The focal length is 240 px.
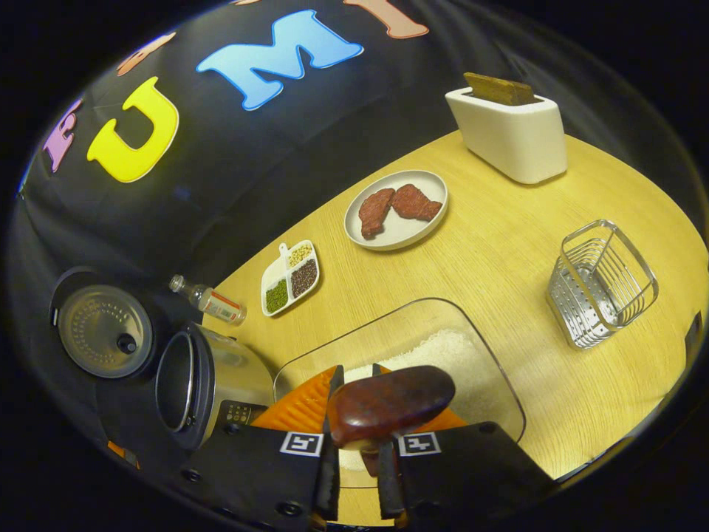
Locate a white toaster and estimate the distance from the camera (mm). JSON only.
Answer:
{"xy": [509, 133], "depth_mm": 224}

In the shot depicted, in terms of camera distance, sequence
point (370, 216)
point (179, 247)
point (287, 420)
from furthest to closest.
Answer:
1. point (179, 247)
2. point (370, 216)
3. point (287, 420)

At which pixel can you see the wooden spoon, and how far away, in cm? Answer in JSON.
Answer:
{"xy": [389, 403], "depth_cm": 5.9}

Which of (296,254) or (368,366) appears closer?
(368,366)

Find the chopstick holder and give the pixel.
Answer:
(600, 284)

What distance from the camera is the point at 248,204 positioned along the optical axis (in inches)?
22.77

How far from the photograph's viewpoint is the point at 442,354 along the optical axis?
24.2cm

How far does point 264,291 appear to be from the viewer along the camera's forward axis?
1.612 feet

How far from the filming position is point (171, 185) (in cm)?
45.6

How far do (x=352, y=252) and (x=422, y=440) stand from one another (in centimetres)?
38.6

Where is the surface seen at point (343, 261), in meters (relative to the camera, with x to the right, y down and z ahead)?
(-0.021, -0.010, 0.432)

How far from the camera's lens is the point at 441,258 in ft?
1.057

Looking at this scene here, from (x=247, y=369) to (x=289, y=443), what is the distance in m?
0.253

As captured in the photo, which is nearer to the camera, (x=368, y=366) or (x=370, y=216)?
(x=368, y=366)

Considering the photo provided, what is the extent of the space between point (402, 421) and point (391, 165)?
1.982ft

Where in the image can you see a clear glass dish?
[475,355]

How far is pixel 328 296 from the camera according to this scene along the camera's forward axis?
1.317ft

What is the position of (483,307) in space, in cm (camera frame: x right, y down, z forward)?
(15.3, 5.6, 24.7)

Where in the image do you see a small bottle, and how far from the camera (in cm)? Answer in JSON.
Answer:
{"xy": [209, 298], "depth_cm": 44.3}

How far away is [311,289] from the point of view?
1.348 ft

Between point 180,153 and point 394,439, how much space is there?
701 millimetres

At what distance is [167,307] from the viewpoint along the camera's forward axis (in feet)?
2.205
